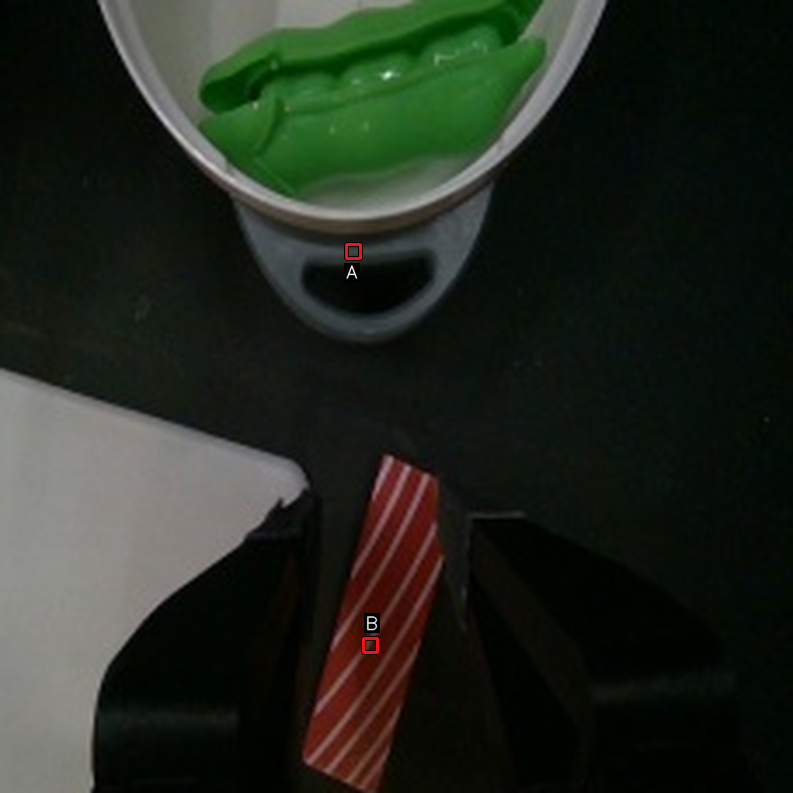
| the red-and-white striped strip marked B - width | 25 mm. |
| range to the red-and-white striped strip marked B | 163 mm. |
